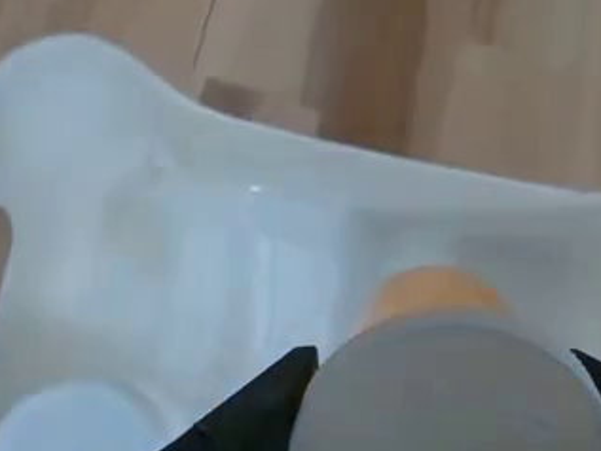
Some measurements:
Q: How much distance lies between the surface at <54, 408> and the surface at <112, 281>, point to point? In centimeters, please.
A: approx. 7.9 centimeters
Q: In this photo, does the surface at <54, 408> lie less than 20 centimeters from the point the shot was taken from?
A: yep
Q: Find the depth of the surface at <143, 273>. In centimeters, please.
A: approx. 21.6 centimeters
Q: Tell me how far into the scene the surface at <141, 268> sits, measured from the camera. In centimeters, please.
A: approx. 21.6 centimeters
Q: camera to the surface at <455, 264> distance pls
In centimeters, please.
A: approx. 21.8 centimeters
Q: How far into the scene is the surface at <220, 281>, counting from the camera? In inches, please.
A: approx. 8.5 inches
